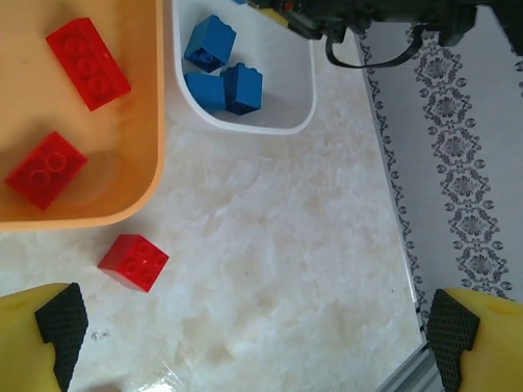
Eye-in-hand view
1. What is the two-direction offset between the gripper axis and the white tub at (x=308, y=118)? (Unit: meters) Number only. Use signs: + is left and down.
(-0.050, 0.072)
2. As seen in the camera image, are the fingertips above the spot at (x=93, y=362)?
yes
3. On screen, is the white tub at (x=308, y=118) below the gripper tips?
no
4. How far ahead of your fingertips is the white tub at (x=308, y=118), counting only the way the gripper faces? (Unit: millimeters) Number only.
314
